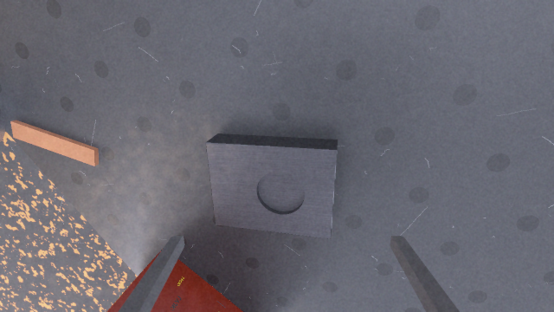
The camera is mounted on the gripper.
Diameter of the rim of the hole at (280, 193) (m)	0.029
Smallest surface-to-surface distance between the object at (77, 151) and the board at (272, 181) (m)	0.097
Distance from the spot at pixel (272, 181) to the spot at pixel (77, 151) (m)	0.152
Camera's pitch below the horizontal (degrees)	65
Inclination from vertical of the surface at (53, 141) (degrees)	89
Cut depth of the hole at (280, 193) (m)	0.004
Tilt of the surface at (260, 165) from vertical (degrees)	90
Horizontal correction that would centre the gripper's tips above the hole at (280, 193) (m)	0.011
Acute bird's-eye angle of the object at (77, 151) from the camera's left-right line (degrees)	14
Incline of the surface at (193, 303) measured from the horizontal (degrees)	90
